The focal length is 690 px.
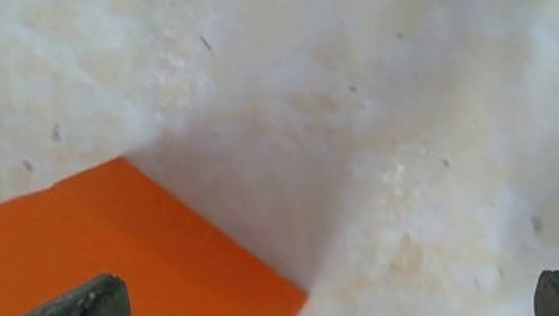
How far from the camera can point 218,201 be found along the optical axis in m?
0.32

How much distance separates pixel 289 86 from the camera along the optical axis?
0.954 ft

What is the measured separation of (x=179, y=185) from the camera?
0.32m

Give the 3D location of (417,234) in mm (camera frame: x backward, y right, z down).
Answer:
(-287, 59, 33)

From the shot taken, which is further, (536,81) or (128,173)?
(128,173)

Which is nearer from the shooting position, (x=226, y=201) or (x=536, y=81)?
(x=536, y=81)

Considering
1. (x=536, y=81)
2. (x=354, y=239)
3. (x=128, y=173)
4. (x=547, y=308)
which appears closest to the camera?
(x=547, y=308)

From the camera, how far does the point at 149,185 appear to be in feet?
1.06

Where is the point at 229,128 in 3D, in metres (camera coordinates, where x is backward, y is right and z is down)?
(-0.306, -0.021, -0.013)

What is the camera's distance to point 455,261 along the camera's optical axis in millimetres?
285

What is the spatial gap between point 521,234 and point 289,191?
0.332ft

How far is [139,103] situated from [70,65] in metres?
0.04

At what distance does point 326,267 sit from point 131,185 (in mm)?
95

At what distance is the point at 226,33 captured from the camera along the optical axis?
0.968 ft

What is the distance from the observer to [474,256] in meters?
0.28

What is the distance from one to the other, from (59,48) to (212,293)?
135mm

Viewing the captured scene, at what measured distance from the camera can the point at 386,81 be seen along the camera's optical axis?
0.28 meters

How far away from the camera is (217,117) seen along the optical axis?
0.31 metres

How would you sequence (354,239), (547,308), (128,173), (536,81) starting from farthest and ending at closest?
1. (128,173)
2. (354,239)
3. (536,81)
4. (547,308)

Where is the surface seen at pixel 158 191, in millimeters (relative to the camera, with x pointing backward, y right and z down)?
(-321, -55, 16)

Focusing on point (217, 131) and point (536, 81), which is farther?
point (217, 131)

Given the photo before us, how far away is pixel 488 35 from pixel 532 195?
0.07 meters

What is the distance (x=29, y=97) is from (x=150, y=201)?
81 mm
